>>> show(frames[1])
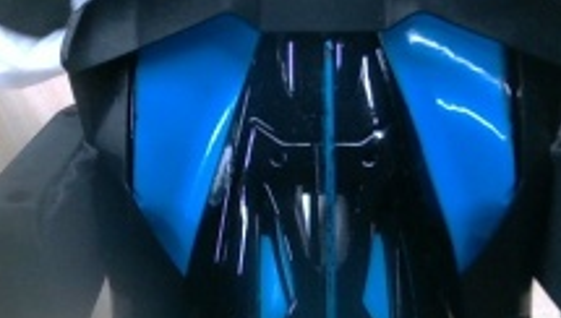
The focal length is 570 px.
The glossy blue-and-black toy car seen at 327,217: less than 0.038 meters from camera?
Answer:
no
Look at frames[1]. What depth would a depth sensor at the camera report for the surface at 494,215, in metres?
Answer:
around 0.075 meters
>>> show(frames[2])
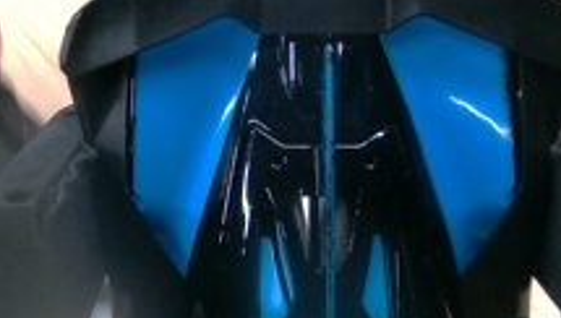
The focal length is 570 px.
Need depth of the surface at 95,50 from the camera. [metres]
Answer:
around 0.068 meters
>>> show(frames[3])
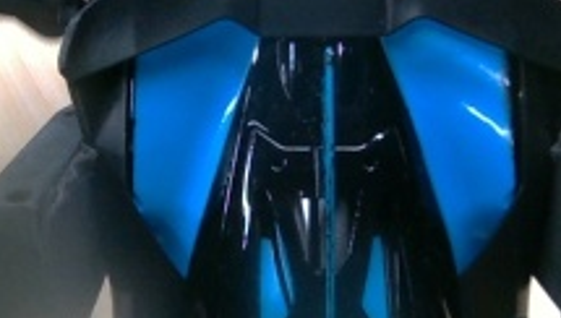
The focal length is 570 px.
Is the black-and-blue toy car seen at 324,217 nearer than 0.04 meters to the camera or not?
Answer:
no
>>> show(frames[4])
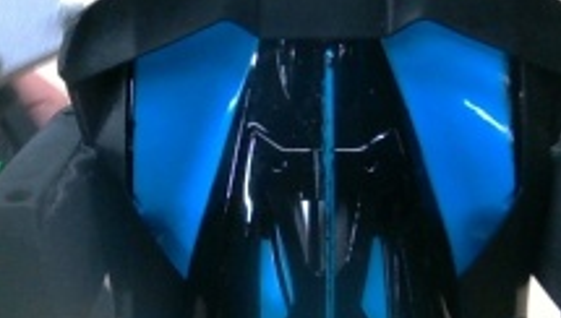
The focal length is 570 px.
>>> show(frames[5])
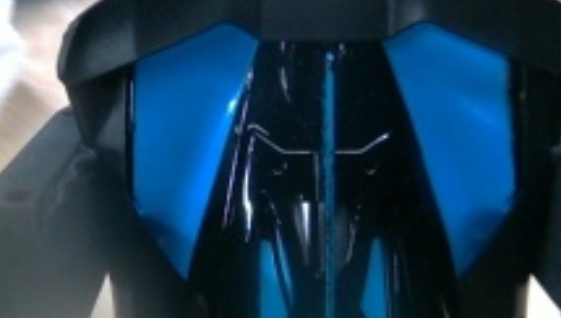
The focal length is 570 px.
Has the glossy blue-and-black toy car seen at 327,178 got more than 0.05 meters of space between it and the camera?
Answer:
yes
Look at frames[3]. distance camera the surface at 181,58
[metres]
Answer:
around 0.075 meters
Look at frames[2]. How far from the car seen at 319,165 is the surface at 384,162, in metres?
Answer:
around 0.008 meters
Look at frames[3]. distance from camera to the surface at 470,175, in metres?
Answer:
around 0.079 meters
